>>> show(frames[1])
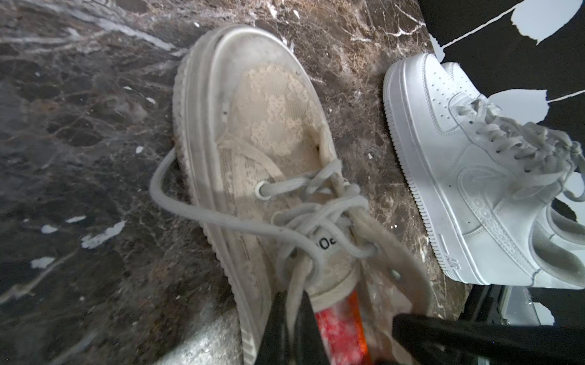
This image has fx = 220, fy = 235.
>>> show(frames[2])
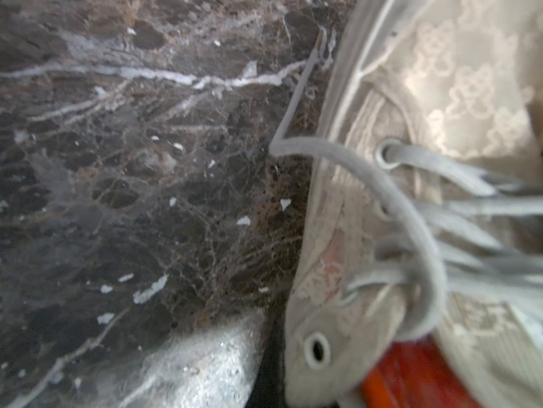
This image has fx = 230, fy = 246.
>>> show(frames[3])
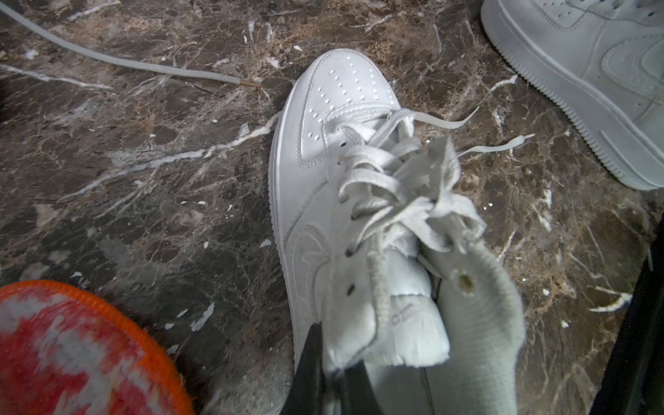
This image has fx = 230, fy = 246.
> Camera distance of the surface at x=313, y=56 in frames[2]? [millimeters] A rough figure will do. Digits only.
162
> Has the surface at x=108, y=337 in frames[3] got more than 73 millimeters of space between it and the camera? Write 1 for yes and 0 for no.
1
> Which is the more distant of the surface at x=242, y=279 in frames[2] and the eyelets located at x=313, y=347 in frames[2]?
surface at x=242, y=279 in frames[2]
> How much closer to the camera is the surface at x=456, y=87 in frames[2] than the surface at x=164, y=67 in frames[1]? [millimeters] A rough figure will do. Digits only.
74
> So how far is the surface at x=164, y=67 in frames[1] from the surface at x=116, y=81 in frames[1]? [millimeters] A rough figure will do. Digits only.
28
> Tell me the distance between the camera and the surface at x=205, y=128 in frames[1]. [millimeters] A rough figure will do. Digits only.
99
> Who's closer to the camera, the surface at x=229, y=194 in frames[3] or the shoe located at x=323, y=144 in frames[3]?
shoe located at x=323, y=144 in frames[3]
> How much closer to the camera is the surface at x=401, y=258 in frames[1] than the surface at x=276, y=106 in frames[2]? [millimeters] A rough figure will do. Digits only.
49
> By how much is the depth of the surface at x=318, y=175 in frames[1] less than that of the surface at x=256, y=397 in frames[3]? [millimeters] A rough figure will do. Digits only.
31
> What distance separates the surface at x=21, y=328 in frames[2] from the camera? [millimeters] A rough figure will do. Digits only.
110
